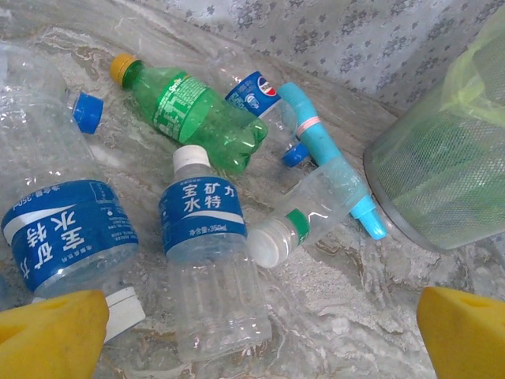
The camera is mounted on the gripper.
<question>After rotating the image 180 degrees, is the blue Pocari Sweat label near (200, 205) on the right or left of the yellow cap near (123, 61)?
[a] left
[b] right</question>
<answer>a</answer>
<question>If this photo were rotated a quarter turn clockwise, would the yellow cap near (123, 61) end up below or above the frosted white-capped bottle near (222, 317)?
[a] below
[b] above</question>
<answer>b</answer>
